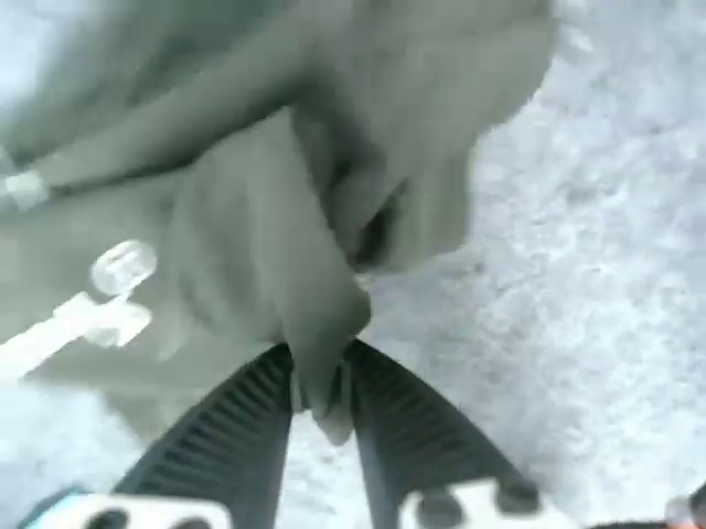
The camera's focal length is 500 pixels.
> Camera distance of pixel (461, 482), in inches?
I'd estimate 3.2 inches.
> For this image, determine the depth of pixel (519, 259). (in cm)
Around 19.2 centimeters.
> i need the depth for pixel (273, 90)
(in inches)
6.0 inches or so.
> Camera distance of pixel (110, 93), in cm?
Somewhere near 15.6 centimeters.
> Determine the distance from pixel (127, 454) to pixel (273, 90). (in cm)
approx 17.9 centimeters
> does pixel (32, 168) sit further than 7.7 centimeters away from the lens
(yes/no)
yes
